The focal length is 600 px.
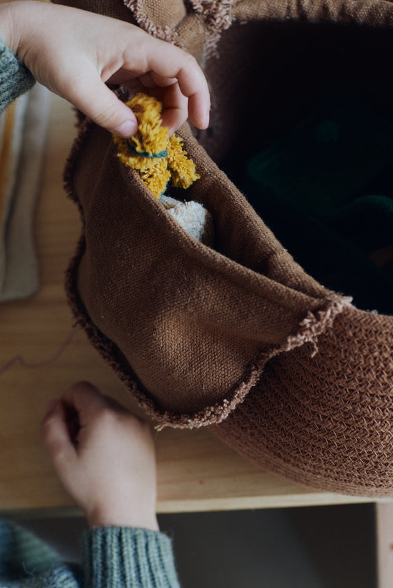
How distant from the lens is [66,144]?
0.71 meters

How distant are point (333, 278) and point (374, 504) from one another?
0.75 feet

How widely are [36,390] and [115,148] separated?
28 centimetres

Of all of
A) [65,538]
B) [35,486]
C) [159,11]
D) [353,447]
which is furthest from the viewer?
[65,538]

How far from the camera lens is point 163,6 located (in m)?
0.45

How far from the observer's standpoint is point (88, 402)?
1.74ft

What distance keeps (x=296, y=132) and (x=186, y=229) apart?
1.10ft

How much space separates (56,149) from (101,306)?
37 centimetres

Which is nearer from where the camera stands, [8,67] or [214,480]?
[8,67]

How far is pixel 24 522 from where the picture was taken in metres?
0.87

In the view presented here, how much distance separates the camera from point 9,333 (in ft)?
1.97

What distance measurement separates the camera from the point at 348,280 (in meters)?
0.54

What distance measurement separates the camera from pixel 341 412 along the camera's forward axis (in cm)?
36

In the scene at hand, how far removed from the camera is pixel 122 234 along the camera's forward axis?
376mm

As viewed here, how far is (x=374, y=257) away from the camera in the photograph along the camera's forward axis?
603 mm

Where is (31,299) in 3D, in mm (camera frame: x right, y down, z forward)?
(-172, 6, 619)

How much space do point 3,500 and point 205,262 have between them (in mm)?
335

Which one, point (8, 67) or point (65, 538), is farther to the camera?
point (65, 538)

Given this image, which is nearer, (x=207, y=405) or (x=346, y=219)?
(x=207, y=405)

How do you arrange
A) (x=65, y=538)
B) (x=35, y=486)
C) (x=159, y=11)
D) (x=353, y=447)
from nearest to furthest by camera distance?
(x=353, y=447)
(x=159, y=11)
(x=35, y=486)
(x=65, y=538)

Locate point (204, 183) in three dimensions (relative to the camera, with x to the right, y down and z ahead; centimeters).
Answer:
(1, -7, 39)

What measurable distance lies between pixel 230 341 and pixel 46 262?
335 millimetres

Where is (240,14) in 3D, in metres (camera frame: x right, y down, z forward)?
(0.04, -0.23, 0.50)
